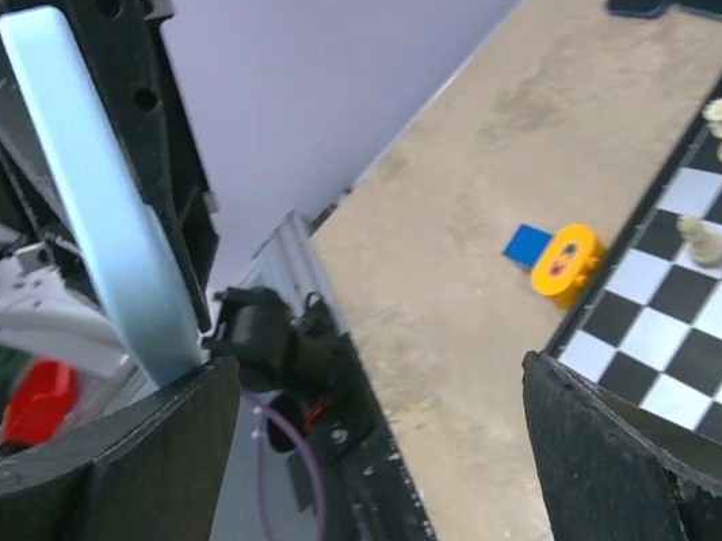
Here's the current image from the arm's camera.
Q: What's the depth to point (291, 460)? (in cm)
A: Somewhere near 61.5 cm.
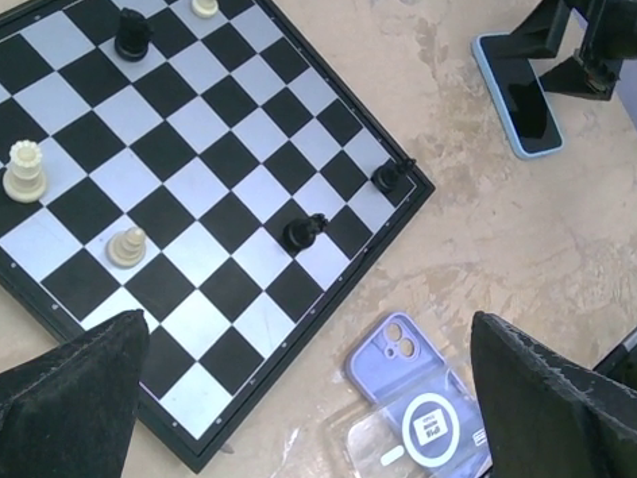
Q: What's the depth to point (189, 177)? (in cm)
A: Somewhere near 42.9 cm.
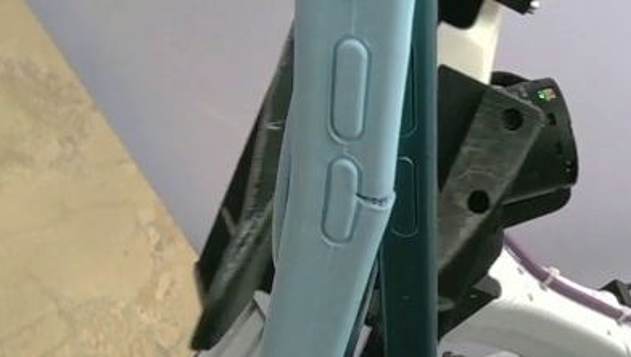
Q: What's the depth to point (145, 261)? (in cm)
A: Somewhere near 73.9 cm.
